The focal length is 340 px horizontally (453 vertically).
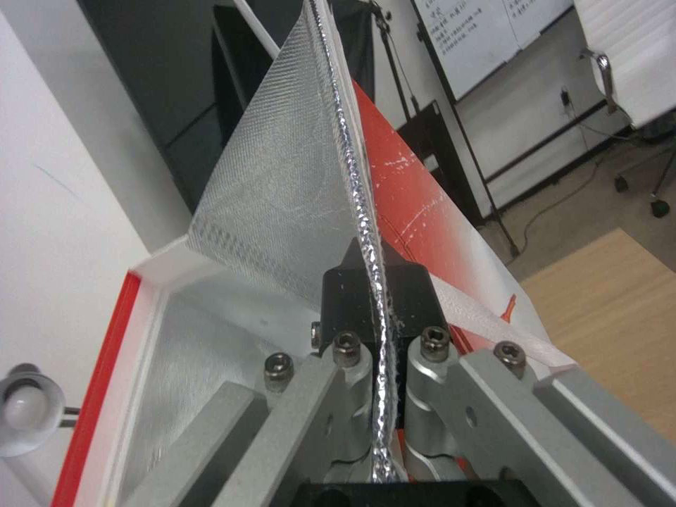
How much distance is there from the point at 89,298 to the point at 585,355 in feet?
3.151

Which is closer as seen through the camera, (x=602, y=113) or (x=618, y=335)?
(x=618, y=335)

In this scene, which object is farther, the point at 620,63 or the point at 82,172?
the point at 620,63

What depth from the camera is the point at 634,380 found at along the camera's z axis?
1.275ft

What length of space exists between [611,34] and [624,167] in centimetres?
61.5

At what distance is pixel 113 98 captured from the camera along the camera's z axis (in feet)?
2.777

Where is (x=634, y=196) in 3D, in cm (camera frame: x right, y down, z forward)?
(161.9, -24.6, 184.0)

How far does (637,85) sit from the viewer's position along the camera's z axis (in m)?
1.750

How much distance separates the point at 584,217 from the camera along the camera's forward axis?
1974 mm

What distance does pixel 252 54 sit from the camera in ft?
3.345

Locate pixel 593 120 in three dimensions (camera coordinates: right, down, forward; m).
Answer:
(1.807, -0.723, 2.381)

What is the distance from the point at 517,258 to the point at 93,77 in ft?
6.999

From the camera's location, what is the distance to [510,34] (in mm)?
2086

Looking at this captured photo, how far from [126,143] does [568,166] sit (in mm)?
2768

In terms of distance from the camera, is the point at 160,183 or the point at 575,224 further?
the point at 575,224

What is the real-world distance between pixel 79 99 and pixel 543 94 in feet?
8.807

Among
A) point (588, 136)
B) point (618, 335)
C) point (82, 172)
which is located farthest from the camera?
point (588, 136)

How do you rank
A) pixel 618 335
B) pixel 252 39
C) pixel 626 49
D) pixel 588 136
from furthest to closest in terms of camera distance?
pixel 588 136 > pixel 626 49 > pixel 252 39 > pixel 618 335

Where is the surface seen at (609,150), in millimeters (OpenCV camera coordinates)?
(1857, -546, 2308)

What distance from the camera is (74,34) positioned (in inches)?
32.36

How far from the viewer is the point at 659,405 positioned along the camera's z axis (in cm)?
35.5

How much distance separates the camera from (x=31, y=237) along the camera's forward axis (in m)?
0.744

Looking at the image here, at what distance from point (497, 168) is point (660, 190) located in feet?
3.338
